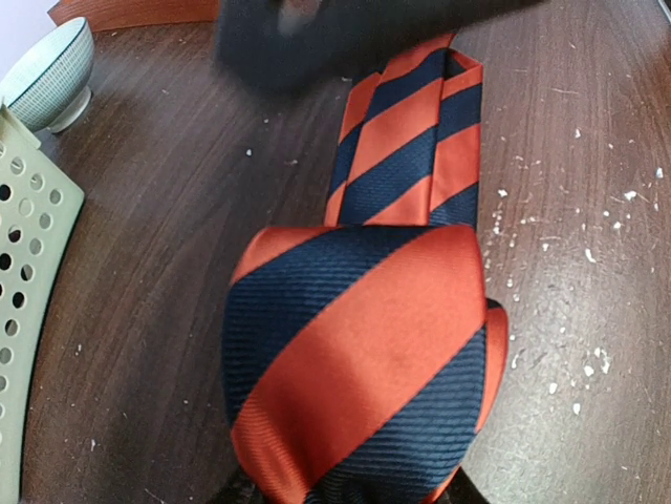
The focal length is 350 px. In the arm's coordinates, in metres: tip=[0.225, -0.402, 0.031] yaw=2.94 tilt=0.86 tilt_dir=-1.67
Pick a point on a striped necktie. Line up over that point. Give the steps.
Striped necktie: at (367, 338)
Where the gripper would land: (348, 442)
Error right in the image ≈ 0.008 m
Error up in the image ≈ 0.024 m
Image right, in the arm's axes = (cos(yaw), sin(yaw)) = (cos(2.94), sin(2.94)) = (-0.980, 0.200)
Image up, in the arm's axes = (-sin(yaw), cos(yaw)) = (-0.200, -0.980)
Move = error right * image right + error up * image up = 0.008 * (-0.980, 0.200) + 0.024 * (-0.200, -0.980) = (-0.013, -0.022) m
Goal = tip + move = (0.225, -0.402) + (-0.013, -0.022) = (0.212, -0.424) m
Distance to move = sqrt((-0.013)^2 + (-0.022)^2) = 0.026 m
Lined up to begin with (within 0.02 m)? 0.026 >= 0.02, so no
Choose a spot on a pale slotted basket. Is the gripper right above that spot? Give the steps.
Pale slotted basket: at (40, 200)
Where the gripper would land: (348, 442)
Error right in the image ≈ -0.159 m
Error up in the image ≈ 0.094 m
Image right, in the arm's axes = (cos(yaw), sin(yaw)) = (cos(2.94), sin(2.94)) = (-0.980, 0.200)
Image up, in the arm's axes = (-sin(yaw), cos(yaw)) = (-0.200, -0.980)
Move = error right * image right + error up * image up = -0.159 * (-0.980, 0.200) + 0.094 * (-0.200, -0.980) = (0.137, -0.124) m
Goal = tip + move = (0.225, -0.402) + (0.137, -0.124) = (0.362, -0.526) m
Distance to move = sqrt(0.137^2 + (-0.124)^2) = 0.185 m
Lined up (within 0.02 m)? 0.185 >= 0.02, so no
